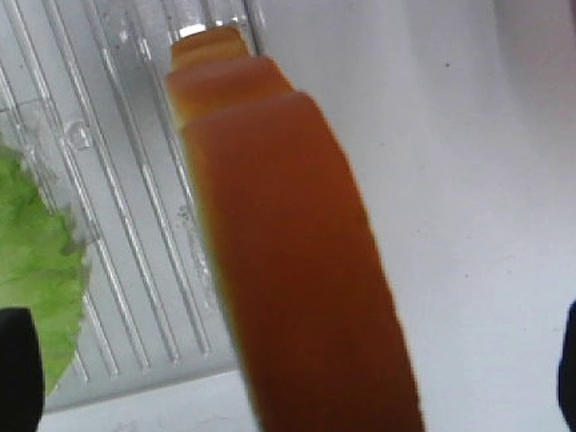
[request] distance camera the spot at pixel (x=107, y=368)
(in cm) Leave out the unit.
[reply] 23.8
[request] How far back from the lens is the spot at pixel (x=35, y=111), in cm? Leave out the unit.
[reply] 21.0
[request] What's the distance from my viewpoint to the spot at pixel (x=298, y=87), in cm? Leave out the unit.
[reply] 20.5
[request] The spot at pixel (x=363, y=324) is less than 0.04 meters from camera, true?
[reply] No
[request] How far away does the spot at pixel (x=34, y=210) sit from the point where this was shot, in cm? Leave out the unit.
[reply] 21.1
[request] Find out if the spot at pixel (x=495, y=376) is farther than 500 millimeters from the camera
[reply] No
